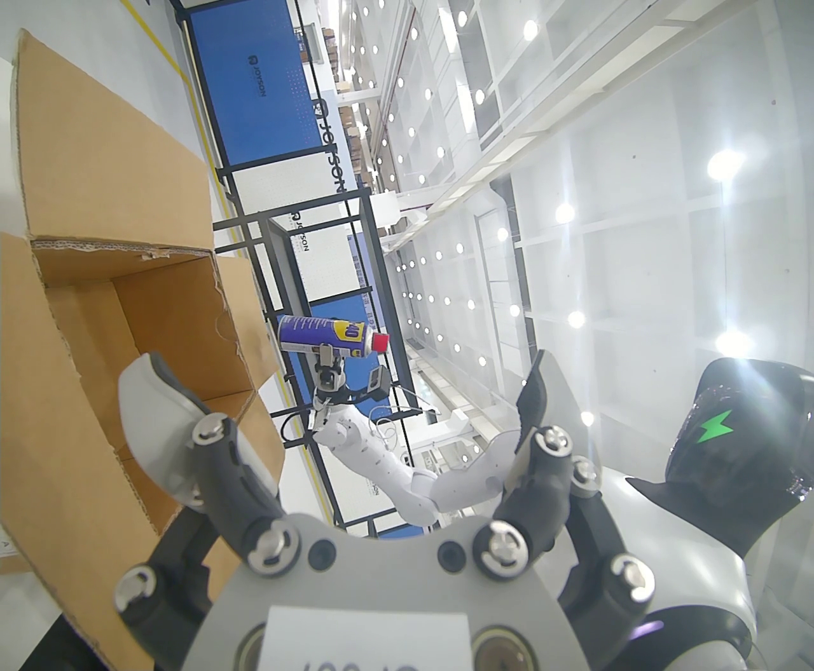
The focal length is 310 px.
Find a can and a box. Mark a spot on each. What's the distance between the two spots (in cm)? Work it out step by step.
Can: pixel (301, 334), depth: about 52.9 cm
Box: pixel (100, 231), depth: about 22.1 cm
Gap in the image plane: about 10.2 cm
Depth gap = 52.9 - 22.1 = 30.8 cm
Straight-line distance = sqrt(gap in the image plane^2 + depth gap^2) = sqrt(10.2^2 + 30.8^2) = 32.4 cm
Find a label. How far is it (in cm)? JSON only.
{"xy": [303, 639], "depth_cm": 4.8}
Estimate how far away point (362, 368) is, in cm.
307.1
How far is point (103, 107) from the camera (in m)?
0.21
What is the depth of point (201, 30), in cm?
242.1
